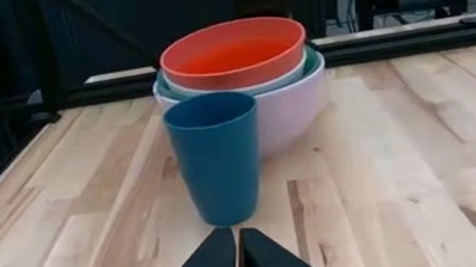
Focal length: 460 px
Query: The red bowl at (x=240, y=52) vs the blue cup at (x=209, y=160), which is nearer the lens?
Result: The blue cup is closer.
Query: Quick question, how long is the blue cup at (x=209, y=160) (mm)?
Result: Around 117 mm, longest side.
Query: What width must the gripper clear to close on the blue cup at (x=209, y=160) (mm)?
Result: About 67 mm, judging by the image.
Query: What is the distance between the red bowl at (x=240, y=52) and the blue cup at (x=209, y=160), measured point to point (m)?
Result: Approximately 0.216 m.
